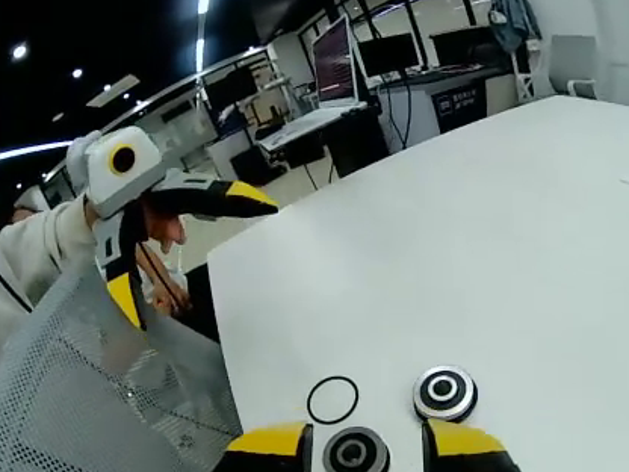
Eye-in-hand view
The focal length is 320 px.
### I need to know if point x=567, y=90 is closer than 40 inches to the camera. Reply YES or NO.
NO.

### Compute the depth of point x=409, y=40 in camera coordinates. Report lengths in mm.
Around 2444 millimeters.

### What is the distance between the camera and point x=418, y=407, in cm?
Around 17.4 centimeters.

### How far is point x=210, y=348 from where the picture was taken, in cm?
Around 34.0 centimeters.

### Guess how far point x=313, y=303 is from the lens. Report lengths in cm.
Around 33.8 centimeters.

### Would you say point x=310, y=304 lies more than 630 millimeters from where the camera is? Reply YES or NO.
NO.

